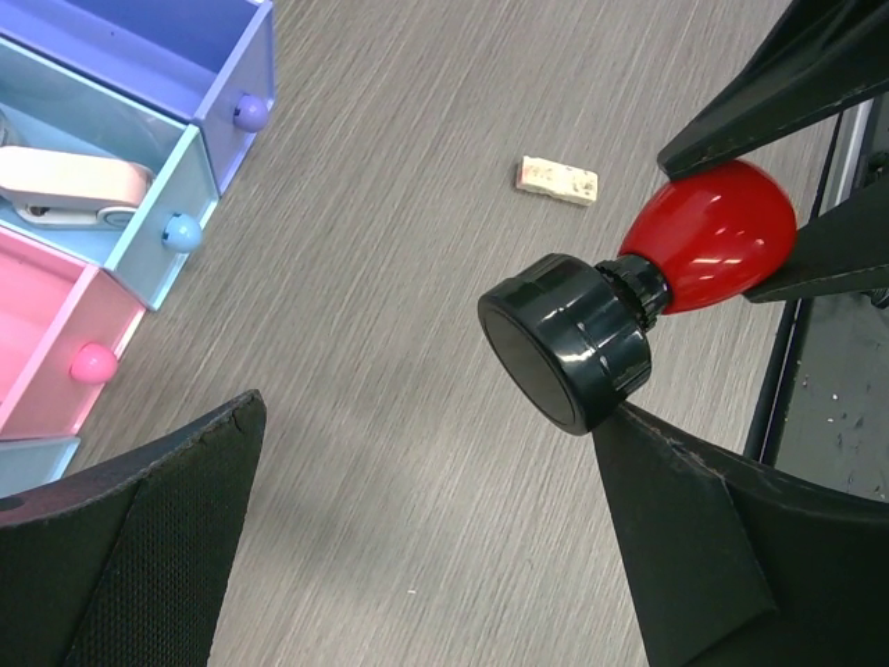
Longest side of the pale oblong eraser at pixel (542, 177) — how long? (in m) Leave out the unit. 0.055
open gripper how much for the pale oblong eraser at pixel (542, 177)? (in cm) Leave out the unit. 2.3
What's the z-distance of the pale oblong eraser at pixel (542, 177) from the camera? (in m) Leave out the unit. 0.355
